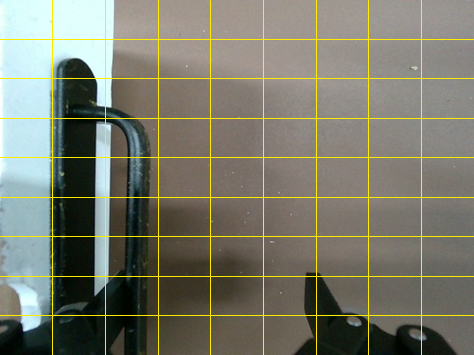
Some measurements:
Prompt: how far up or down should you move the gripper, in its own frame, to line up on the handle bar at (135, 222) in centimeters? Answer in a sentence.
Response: For the arm to point straight at the handle bar at (135, 222), its up/down shift in the gripper's own frame is 4.7 centimetres up.

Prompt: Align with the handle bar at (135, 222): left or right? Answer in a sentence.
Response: The side of the gripper that the handle bar at (135, 222) is on is the left.

